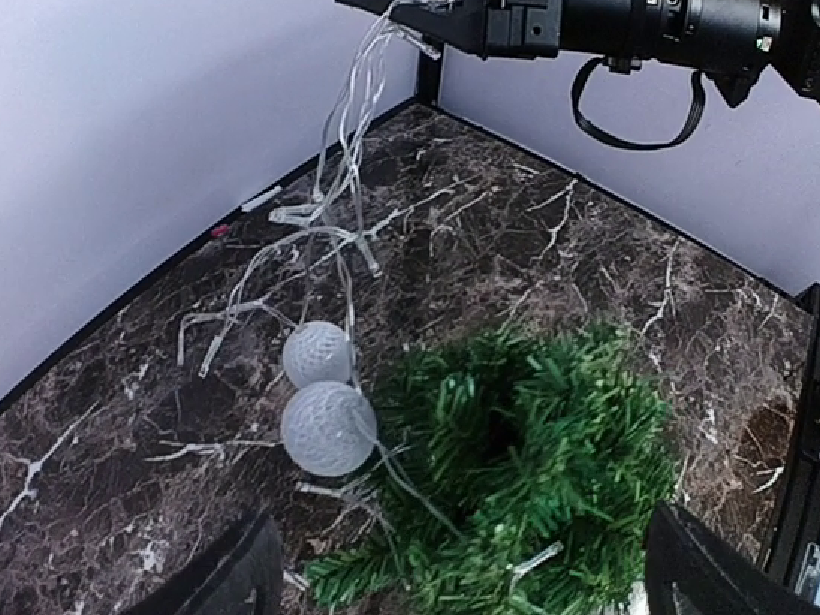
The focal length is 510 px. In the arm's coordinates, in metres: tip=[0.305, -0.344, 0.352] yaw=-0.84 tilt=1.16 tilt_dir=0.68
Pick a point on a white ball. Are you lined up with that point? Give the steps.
White ball: pixel (331, 425)
Going straight down, the gripper lands at: (427, 599)
Error right in the image ≈ -0.051 m
Error up in the image ≈ 0.093 m
Image right, in the arm's axes = (cos(yaw), sin(yaw)) = (cos(-0.84), sin(-0.84)) = (0.667, -0.745)
Image up, in the arm's axes = (-sin(yaw), cos(yaw)) = (0.745, 0.667)
Move = error right × image right + error up × image up = -0.051 × (0.667, -0.745) + 0.093 × (0.745, 0.667) = (0.035, 0.100) m
New position = tip + move = (0.305, -0.344) + (0.035, 0.100) = (0.340, -0.244) m
Length of the move = √(0.035² + 0.100²) = 0.106 m
Lined up (within 0.02 m)? 0.106 ≥ 0.02, so no
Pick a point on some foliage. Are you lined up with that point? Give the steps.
Foliage: pixel (530, 433)
Going straight down, the gripper lands at: (427, 599)
Error right in the image ≈ 0.033 m
Error up in the image ≈ 0.054 m
Image right, in the arm's axes = (cos(yaw), sin(yaw)) = (cos(-0.84), sin(-0.84)) = (0.667, -0.745)
Image up, in the arm's axes = (-sin(yaw), cos(yaw)) = (0.745, 0.667)
Move = error right × image right + error up × image up = 0.033 × (0.667, -0.745) + 0.054 × (0.745, 0.667) = (0.062, 0.011) m
New position = tip + move = (0.305, -0.344) + (0.062, 0.011) = (0.367, -0.333) m
Length of the move = √(0.062² + 0.011²) = 0.063 m
Lined up (within 0.02 m)? 0.063 ≥ 0.02, so no
